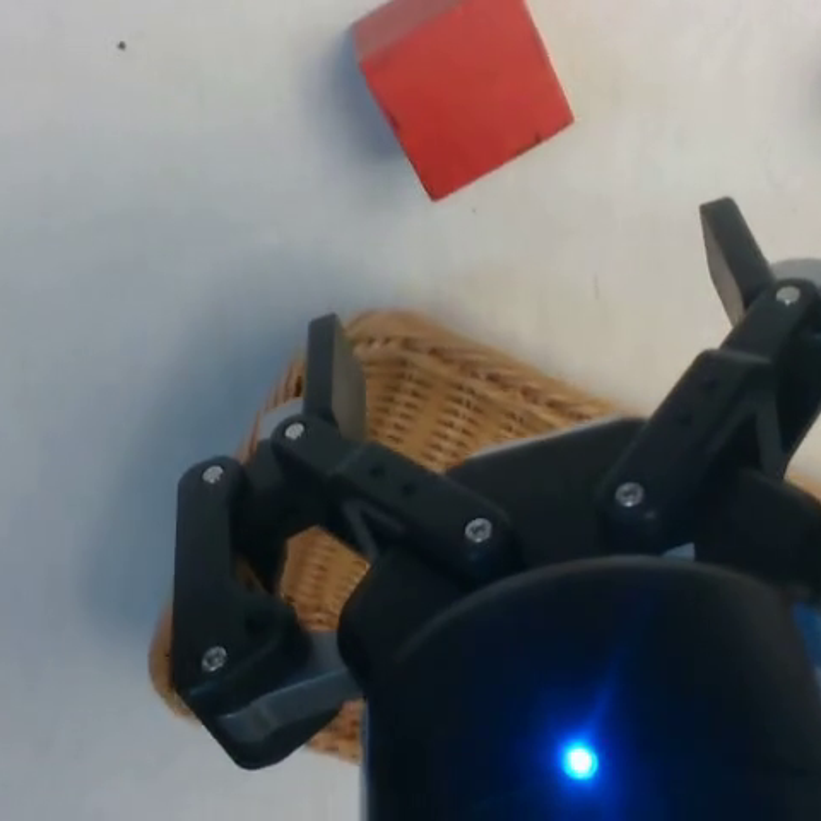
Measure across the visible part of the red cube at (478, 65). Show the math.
Real span: about 5.0 cm
Edge pixels: (385, 116), (540, 32)
Span in pixels = sqrt((540 - 385)^2 + (116 - 32)^2) = 176 px
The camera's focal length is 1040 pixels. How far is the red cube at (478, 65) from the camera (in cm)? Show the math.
Distance from the camera = focal length * real span / span in pixels = 1040 * 5.0 / 176 = 29.5 cm
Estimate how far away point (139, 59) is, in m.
0.346
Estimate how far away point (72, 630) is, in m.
0.478
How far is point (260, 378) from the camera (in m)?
0.415
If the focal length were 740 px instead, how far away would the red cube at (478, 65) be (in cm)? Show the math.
Distance from the camera = focal length * real span / span in pixels = 740 * 5.0 / 176 = 21.0 cm
